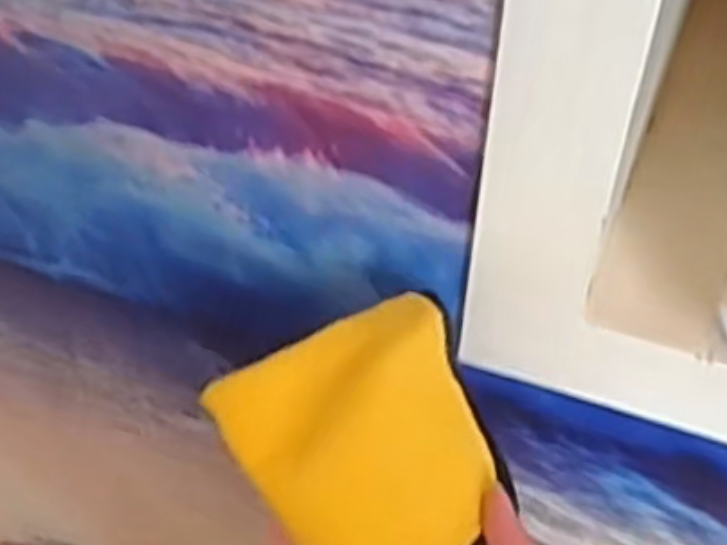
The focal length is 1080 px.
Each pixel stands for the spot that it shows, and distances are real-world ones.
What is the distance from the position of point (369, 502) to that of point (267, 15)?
187mm

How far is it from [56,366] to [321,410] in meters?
0.327

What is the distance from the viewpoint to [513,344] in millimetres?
479

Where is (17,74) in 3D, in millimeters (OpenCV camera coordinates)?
(-157, -90, 484)

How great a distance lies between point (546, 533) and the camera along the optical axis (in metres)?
0.593

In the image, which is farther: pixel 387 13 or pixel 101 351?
pixel 101 351

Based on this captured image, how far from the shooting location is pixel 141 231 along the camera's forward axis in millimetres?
531

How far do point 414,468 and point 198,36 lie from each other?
19.0cm

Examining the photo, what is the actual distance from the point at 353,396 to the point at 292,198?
0.374ft

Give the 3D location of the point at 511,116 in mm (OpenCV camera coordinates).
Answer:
(54, -57, 395)

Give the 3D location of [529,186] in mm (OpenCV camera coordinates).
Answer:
(63, -33, 414)

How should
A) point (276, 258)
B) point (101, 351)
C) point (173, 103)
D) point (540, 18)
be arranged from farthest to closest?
point (101, 351) → point (276, 258) → point (173, 103) → point (540, 18)

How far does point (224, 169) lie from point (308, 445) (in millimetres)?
148

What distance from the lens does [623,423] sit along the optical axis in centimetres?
50.8

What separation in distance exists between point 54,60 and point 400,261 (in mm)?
175

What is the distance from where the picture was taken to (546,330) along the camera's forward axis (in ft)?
1.531

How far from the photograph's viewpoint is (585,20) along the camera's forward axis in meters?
0.357

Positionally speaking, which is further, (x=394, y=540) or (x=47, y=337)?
(x=47, y=337)

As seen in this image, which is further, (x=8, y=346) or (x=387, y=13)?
(x=8, y=346)

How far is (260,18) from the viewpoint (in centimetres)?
41.4

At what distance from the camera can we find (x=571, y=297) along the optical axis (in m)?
0.453

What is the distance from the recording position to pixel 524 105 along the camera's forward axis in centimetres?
39.0

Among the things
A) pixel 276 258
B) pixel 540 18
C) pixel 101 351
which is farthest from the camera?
pixel 101 351
